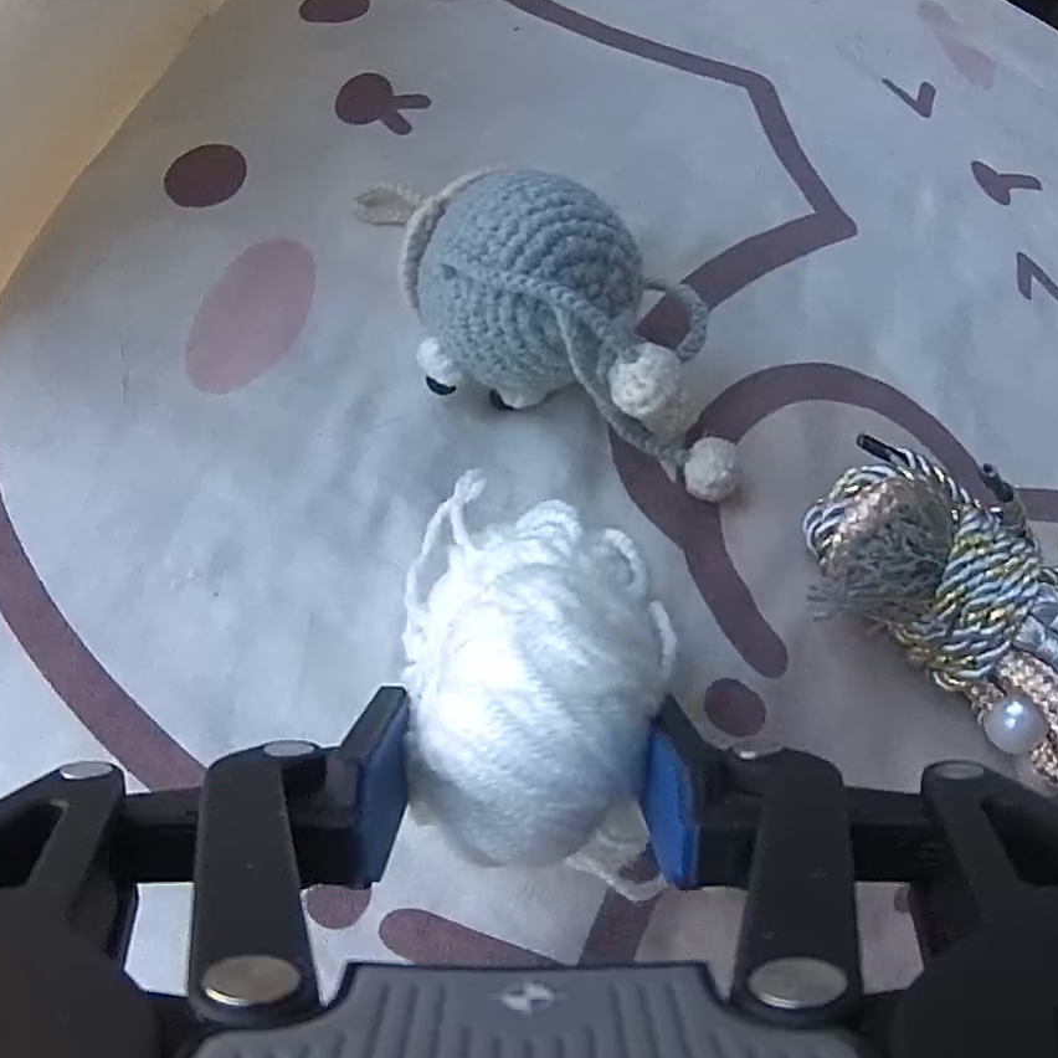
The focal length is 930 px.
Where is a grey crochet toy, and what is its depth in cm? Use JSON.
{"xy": [528, 298], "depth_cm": 18.4}
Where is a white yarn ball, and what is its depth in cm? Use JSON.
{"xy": [534, 696], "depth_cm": 12.2}
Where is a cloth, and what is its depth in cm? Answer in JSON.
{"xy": [776, 112], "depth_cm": 28.5}
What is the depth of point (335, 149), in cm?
24.8
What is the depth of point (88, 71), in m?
0.241
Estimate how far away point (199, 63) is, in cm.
26.2
